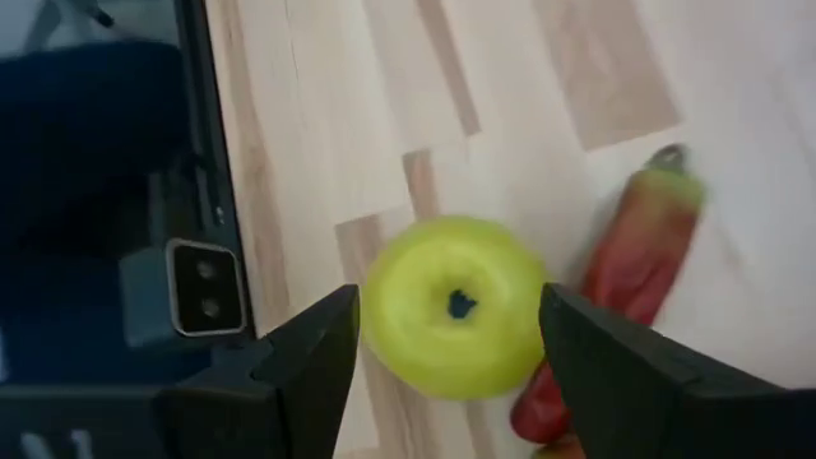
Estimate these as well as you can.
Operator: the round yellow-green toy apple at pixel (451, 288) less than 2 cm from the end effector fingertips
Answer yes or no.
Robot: no
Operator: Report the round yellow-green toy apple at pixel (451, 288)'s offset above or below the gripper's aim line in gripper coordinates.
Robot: down 2.1 cm
